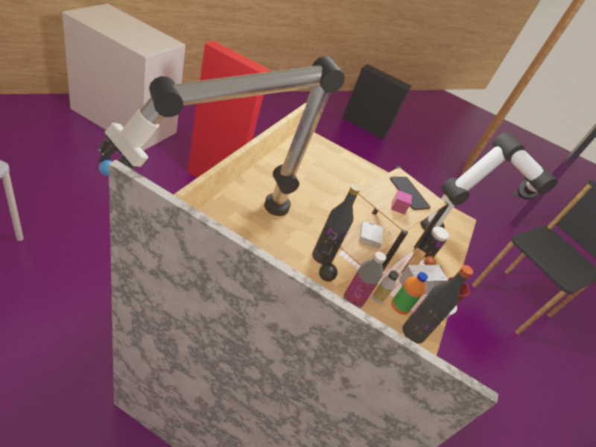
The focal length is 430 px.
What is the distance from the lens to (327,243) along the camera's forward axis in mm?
1319

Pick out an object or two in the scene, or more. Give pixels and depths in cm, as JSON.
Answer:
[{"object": "block", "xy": [401, 202], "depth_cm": 128.2}, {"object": "bottle", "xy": [385, 287], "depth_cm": 128.2}]

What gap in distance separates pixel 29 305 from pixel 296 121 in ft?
4.73

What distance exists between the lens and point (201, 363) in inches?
47.28

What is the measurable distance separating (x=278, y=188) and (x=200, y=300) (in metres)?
0.53

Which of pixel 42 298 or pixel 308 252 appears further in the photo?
pixel 42 298

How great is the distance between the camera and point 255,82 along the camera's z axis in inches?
43.53

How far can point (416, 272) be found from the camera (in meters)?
1.37

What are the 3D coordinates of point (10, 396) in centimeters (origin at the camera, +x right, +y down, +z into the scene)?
(-110.4, 66.4, 164.0)

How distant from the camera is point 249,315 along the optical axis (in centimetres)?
97.2

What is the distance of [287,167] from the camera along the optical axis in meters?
1.37

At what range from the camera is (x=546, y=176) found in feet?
4.71

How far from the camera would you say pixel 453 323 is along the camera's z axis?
255.5 centimetres

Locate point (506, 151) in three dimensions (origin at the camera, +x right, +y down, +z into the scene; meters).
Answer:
(0.704, -0.242, 1.440)

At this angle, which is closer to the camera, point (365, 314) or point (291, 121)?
point (365, 314)

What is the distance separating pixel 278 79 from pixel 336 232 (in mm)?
468

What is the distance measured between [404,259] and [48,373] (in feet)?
4.88

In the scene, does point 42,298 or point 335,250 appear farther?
point 42,298
